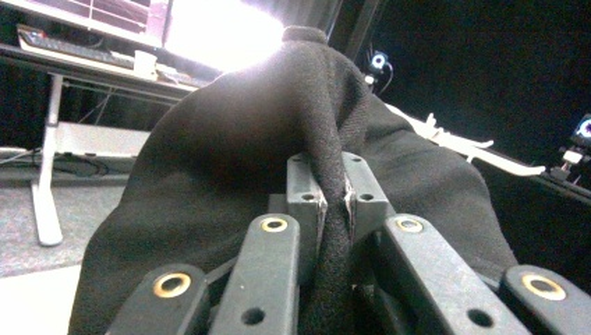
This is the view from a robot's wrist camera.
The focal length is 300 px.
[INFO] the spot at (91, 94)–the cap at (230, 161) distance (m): 1.8
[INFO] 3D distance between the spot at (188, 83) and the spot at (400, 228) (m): 1.4
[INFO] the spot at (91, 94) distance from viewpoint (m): 1.6
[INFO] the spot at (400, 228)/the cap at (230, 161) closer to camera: spot at (400, 228)
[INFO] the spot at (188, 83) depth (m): 1.3
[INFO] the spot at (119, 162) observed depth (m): 2.0
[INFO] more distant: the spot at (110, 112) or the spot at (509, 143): spot at (110, 112)
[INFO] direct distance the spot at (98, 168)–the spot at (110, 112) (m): 0.4
